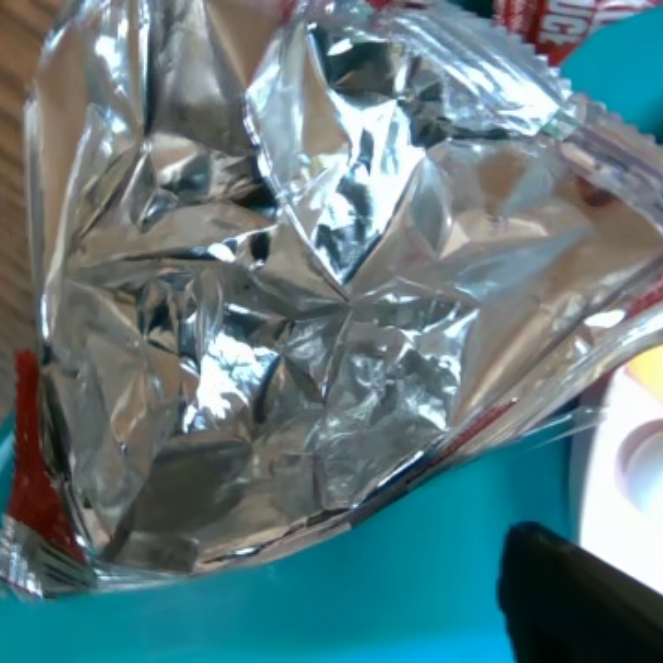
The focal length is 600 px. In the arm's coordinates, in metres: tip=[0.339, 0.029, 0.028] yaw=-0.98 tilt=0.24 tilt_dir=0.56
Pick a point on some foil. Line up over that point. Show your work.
Foil: pixel (361, 232)
Going straight down, the gripper lands at: (240, 544)
Error right in the image ≈ 0.017 m
Error up in the image ≈ 0.049 m
Image right, in the arm's axes = (cos(yaw), sin(yaw)) = (cos(-0.98), sin(-0.98)) = (0.557, -0.830)
Image up, in the arm's axes = (-sin(yaw), cos(yaw)) = (0.830, 0.557)
Move = error right × image right + error up × image up = 0.017 × (0.557, -0.830) + 0.049 × (0.830, 0.557) = (0.050, 0.013) m
Goal = tip + move = (0.339, 0.029) + (0.050, 0.013) = (0.389, 0.042) m
Distance to move = √(0.050² + 0.013²) = 0.052 m
Lined up before the move (within 0.02 m)? 0.052 ≥ 0.02, so no
